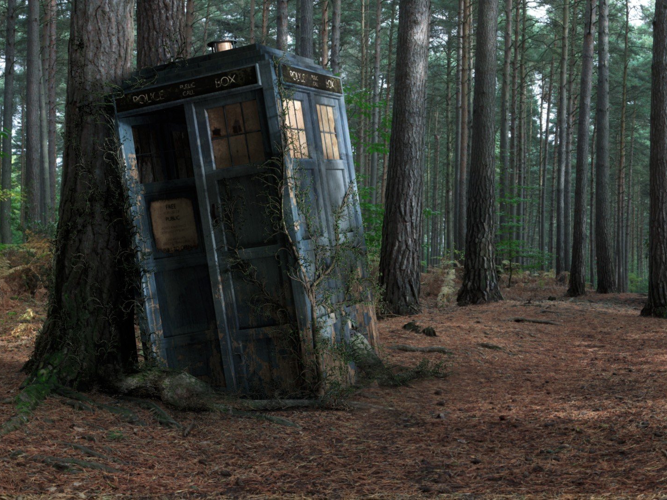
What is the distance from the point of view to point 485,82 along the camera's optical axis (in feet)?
43.6

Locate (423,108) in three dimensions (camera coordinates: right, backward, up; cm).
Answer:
(165, -1094, 260)

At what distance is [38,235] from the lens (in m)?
15.1

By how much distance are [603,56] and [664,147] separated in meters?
7.05

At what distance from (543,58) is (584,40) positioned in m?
19.1

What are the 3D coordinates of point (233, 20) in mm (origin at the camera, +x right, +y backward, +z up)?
(-4992, -30234, 11545)

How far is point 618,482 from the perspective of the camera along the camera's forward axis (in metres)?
3.44

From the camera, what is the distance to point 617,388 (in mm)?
5921

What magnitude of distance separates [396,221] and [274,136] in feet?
18.3

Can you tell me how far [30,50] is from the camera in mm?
18794

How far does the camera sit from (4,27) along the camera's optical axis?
31688mm

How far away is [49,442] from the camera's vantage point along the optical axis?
13.7ft

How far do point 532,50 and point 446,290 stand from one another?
27.2 metres

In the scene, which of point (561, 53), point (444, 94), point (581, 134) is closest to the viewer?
point (581, 134)

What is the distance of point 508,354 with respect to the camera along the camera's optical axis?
7.97m

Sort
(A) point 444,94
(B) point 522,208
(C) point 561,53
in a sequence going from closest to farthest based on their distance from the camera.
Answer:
(C) point 561,53 → (B) point 522,208 → (A) point 444,94

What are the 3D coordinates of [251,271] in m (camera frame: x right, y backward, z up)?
(-0.75, -5.56, -0.19)

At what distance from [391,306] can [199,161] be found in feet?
19.6

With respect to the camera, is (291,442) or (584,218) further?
(584,218)

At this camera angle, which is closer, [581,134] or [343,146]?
[343,146]

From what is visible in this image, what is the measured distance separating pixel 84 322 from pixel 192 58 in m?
2.64

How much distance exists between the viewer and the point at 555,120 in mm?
44836
